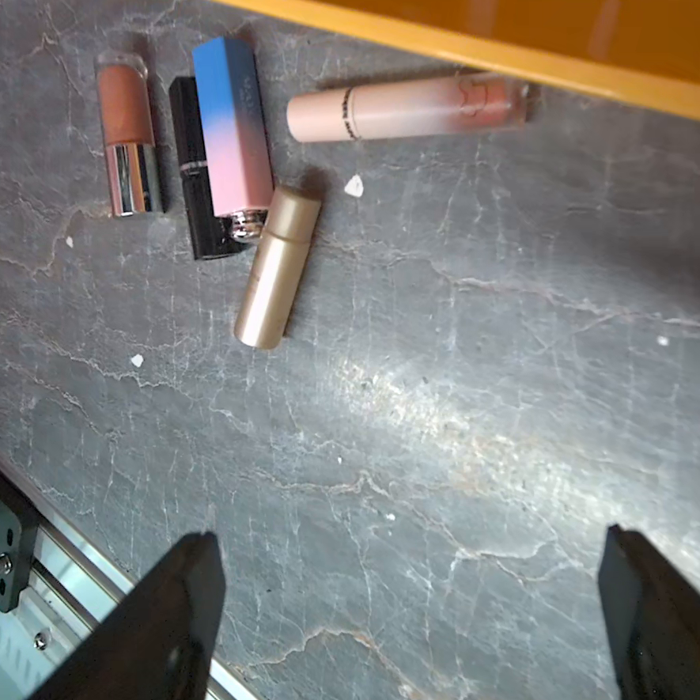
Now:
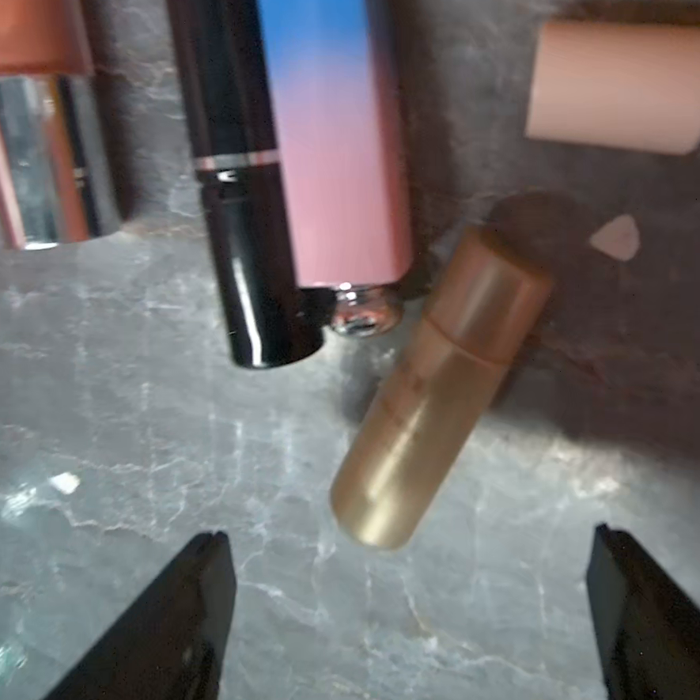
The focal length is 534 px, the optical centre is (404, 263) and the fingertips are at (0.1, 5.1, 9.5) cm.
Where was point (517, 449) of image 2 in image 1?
[327, 306]
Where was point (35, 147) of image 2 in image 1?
[127, 172]
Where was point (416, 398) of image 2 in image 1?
[262, 264]
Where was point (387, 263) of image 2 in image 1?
[244, 200]
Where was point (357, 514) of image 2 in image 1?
[242, 327]
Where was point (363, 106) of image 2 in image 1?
[232, 134]
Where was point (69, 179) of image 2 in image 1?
[140, 186]
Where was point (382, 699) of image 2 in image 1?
[280, 480]
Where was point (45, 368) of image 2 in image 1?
[132, 295]
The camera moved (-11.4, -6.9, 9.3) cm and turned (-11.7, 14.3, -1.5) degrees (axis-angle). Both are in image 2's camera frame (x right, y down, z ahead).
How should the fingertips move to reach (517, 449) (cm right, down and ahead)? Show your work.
Match in image 1: (327, 306)
Lens distortion: small
With the camera's turn undone = (327, 306) rotated by (11.7, -14.3, 1.5) degrees = (182, 191)
Shift in x = 182 − 517 = -335 px
Pixels from centre = 182 − 404 = -222 px
Depth = (focal length × move right − pixels from centre × move ahead) ÷ shift = (534 × (-11.4) − (-222) × 9.3) ÷ (-335) = (-6087.6 − (-2064.6)) ÷ (-335) = -4023 ÷ (-335) = 12.0 cm
Right of the camera ≈ 2.5 cm
Down from the camera ≈ 3.9 cm
From the fingertips = (right, down, depth) − fingertips = (2.5, 3.9, 12.0) − (0.1, 5.1, 9.5) = (2.4, -1.2, 2.5) cm
Would closing now pinch that exact spot? no
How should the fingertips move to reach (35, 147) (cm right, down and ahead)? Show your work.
Match in image 1: (127, 172)
Lens distortion: small
With the camera's turn undone = (127, 172) rotated by (11.7, -14.3, 1.5) degrees = (-96, 11)
Shift in y = 11 − 147 = -136 px
Pixels from centre = 11 − 263 = -252 px
Depth = (focal length × move down − pixels from centre × move ahead) ÷ shift = (534 × (-6.9) − (-252) × 9.3) ÷ (-136) = (-3684.6 − (-2343.6)) ÷ (-136) = -1341 ÷ (-136) = 9.9 cm
Right of the camera = (x − centre x) × depth ÷ focal length = (35 − 404) × 9.9 ÷ 534 = -6.8 cm
Down from the camera = (y − centre y) × depth ÷ focal length = (147 − 263) × 9.9 ÷ 534 = -2.2 cm
From the fingertips = (right, down, depth) − fingertips = (-6.8, -2.2, 9.9) − (0.1, 5.1, 9.5) = (-6.9, -7.3, 0.4) cm
Would closing now pinch that exact spot? no
